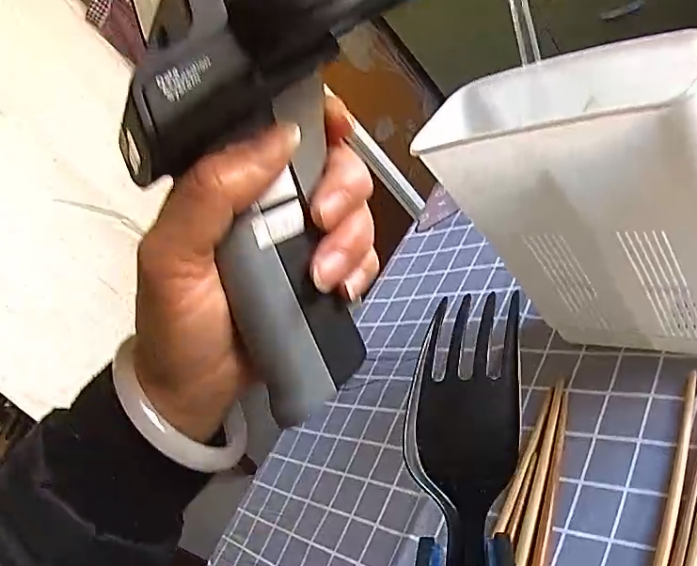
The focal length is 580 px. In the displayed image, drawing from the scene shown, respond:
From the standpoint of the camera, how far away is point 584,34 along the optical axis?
155.4 centimetres

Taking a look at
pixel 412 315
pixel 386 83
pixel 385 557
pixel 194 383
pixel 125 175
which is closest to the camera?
pixel 194 383

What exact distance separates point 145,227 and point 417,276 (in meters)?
0.816

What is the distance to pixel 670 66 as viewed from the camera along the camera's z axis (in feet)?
0.686

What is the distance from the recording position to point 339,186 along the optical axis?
20.7cm

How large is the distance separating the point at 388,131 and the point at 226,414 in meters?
1.366

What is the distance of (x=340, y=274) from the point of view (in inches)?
8.09

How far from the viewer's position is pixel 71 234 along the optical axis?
1.054m

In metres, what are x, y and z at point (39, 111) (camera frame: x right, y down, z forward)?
(-0.654, -0.391, 1.063)

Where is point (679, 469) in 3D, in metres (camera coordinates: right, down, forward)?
(0.153, 0.082, 0.228)

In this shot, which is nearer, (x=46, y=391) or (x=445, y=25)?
(x=46, y=391)

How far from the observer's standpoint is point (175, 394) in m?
0.213

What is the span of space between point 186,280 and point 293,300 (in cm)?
3.8

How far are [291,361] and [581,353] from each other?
0.657 ft

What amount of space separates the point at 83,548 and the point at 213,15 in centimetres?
21.6

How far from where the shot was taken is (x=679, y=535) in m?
0.205

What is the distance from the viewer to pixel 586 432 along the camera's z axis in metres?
0.283

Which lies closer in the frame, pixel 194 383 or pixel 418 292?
pixel 194 383

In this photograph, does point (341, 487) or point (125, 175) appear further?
point (125, 175)

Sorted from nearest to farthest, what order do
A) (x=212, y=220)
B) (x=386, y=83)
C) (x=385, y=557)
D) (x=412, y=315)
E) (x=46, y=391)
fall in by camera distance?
(x=212, y=220) < (x=385, y=557) < (x=412, y=315) < (x=46, y=391) < (x=386, y=83)

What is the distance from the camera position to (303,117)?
200 mm

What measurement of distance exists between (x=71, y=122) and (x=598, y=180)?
3.890 ft

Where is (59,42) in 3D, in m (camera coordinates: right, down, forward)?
(-0.684, -0.591, 1.156)
